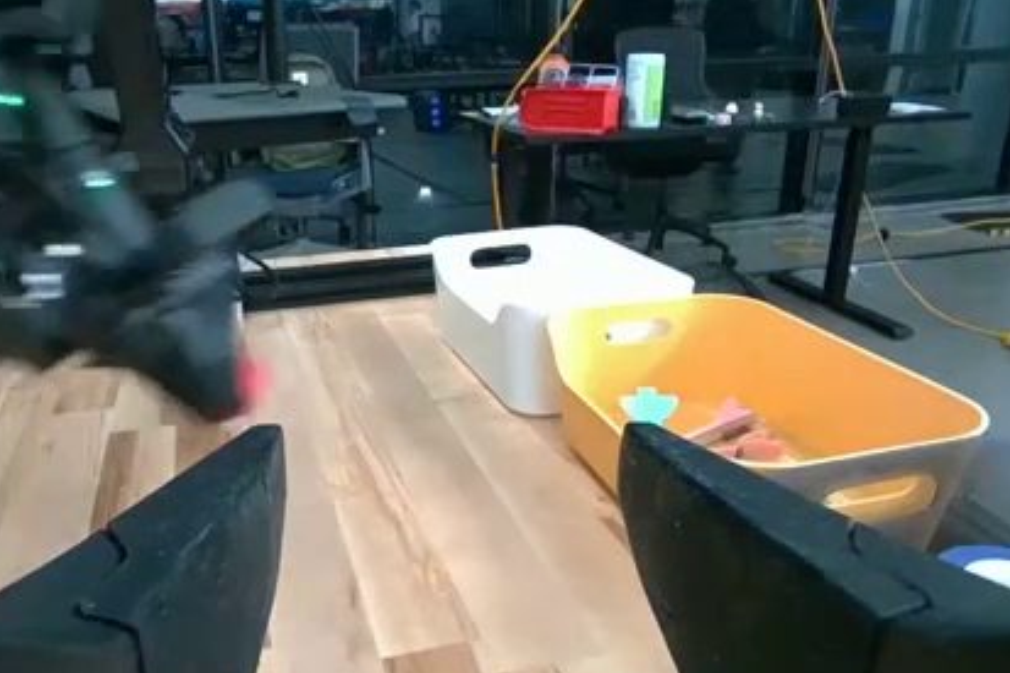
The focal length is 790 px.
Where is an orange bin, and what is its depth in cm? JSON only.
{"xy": [707, 331], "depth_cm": 50.9}
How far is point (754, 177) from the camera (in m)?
4.374
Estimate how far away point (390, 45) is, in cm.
368.1
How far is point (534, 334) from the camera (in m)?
0.504
